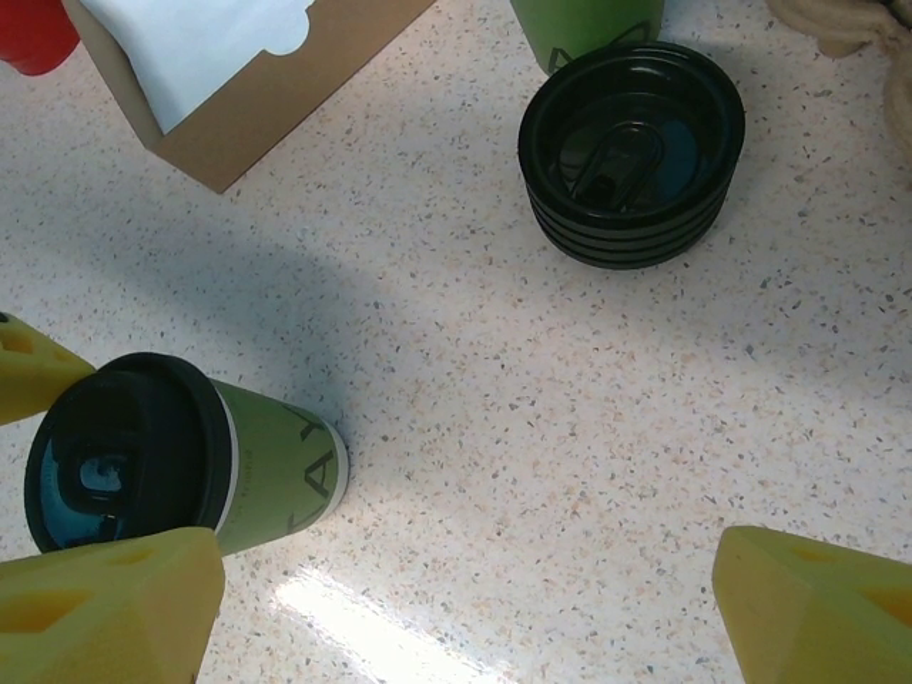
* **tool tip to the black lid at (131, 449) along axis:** 8.1 centimeters
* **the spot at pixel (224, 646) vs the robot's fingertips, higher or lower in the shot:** lower
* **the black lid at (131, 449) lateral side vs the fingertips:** left
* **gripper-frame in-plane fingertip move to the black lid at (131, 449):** left by 11.0 centimeters / down by 4.0 centimeters
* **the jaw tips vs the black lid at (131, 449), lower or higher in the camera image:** lower
